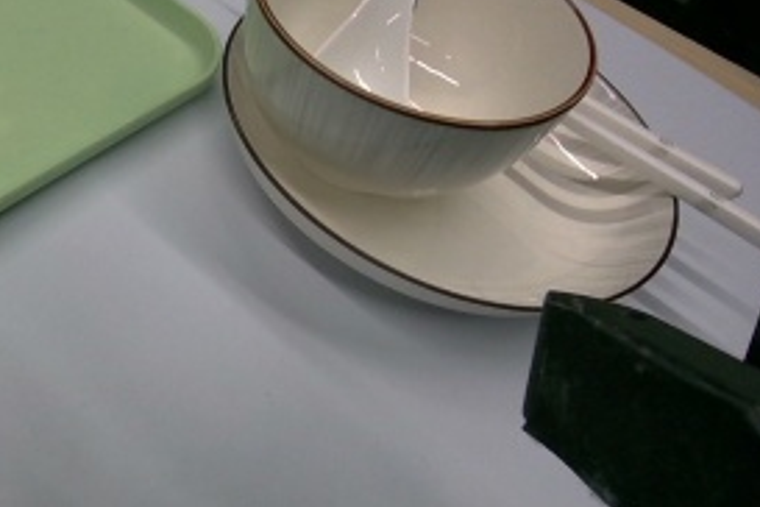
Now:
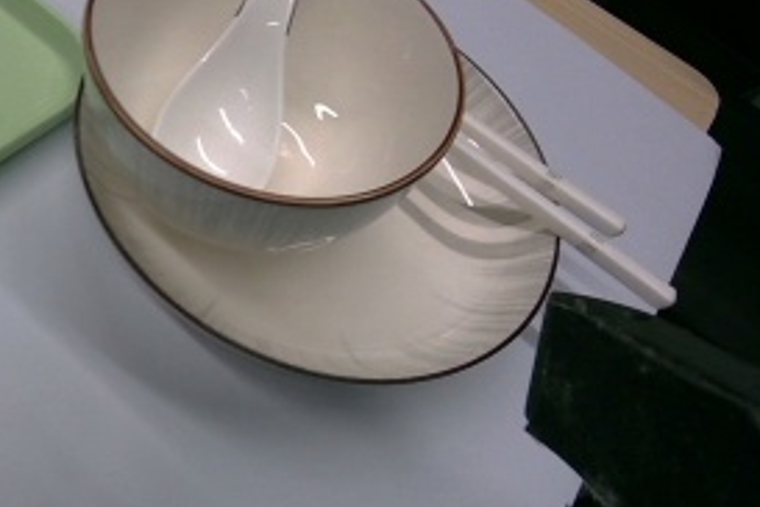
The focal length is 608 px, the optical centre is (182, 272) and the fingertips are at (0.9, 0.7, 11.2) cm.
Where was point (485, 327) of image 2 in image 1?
[605, 276]
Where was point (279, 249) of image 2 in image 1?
[423, 191]
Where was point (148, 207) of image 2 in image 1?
[300, 156]
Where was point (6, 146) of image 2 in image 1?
[151, 112]
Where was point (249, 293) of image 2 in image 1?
[385, 235]
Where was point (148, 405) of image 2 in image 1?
[294, 336]
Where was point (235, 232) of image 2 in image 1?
[394, 159]
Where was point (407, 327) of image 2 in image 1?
[529, 275]
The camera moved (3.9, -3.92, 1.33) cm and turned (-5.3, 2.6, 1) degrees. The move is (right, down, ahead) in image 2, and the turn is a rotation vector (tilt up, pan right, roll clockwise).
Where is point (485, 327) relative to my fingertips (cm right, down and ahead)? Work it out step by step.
Same point in image 1: (605, 276)
Lens distortion: small
Corrected for the turn = (605, 276) rotated by (5.3, -2.6, -1) degrees = (566, 213)
Parallax in y = 213 - 327 = -114 px
Pixels from centre = 213 - 272 = -59 px
Depth = (focal length × move down - pixels from centre × move ahead) / parallax = (608 × (-3.92) - (-59) × 1.33) / (-114) = (-2383.36 - (-78.47)) / (-114) = -2304.89 / (-114) = 20.2 cm
Right of the camera = (x - centre x) × depth / focal length = (485 - 182) × 20.2 / 608 = 10.1 cm
Down from the camera = (y - centre y) × depth / focal length = (327 - 272) × 20.2 / 608 = 1.8 cm
Offset = (right, down, depth) - fingertips = (10.1, 1.8, 20.2) - (0.9, 0.7, 11.2) = (9.2, 1.1, 9.0) cm
Between the fingers? no
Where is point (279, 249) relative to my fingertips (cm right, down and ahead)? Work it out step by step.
Same point in image 1: (423, 191)
Lens distortion: small
Corrected for the turn = (423, 191) rotated by (5.3, -2.6, -1) degrees = (393, 131)
Parallax in y = 131 - 249 = -118 px
Pixels from centre = 131 - 272 = -141 px
Depth = (focal length × move down - pixels from centre × move ahead) / parallax = (608 × (-3.92) - (-141) × 1.33) / (-118) = (-2383.36 - (-187.53)) / (-118) = -2195.83 / (-118) = 18.6 cm
Right of the camera = (x - centre x) × depth / focal length = (279 - 182) × 18.6 / 608 = 3.0 cm
Down from the camera = (y - centre y) × depth / focal length = (249 - 272) × 18.6 / 608 = -0.7 cm
Offset = (right, down, depth) - fingertips = (3.0, -0.7, 18.6) - (0.9, 0.7, 11.2) = (2.1, -1.4, 7.4) cm
Between the fingers? no
